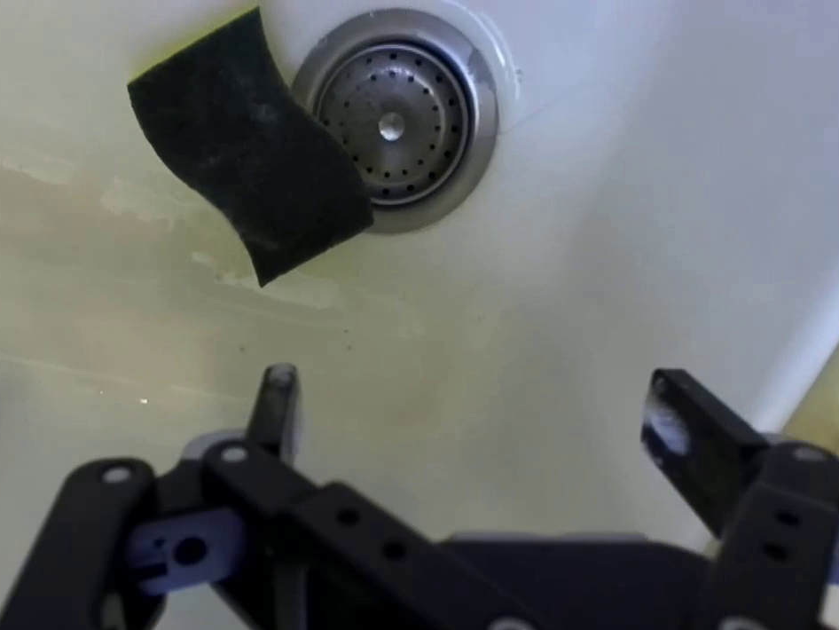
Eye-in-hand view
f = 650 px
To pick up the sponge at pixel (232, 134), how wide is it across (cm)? About 6.5 cm, judging by the image.
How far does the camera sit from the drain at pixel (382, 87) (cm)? 34.3 cm from the camera.
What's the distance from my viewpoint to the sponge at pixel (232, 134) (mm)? Estimated at 304 mm.
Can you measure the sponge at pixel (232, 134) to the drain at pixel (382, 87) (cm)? That's roughly 8.9 cm.
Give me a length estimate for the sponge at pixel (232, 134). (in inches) That's around 4.4 in.
